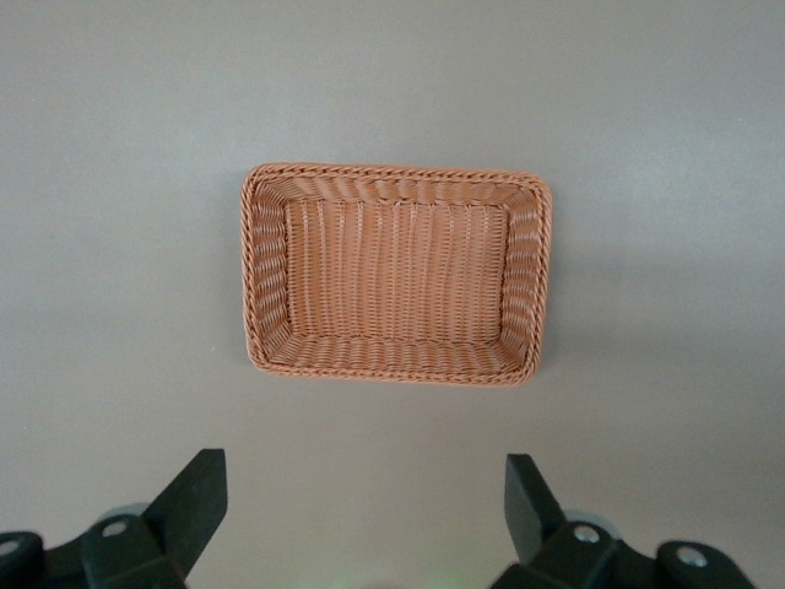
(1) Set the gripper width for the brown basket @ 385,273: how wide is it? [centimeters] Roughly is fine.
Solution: Best guess: 24 centimeters.
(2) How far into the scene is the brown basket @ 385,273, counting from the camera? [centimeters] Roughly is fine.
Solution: I'd say 60 centimeters.
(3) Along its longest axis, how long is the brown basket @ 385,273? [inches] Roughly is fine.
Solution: Roughly 14 inches.
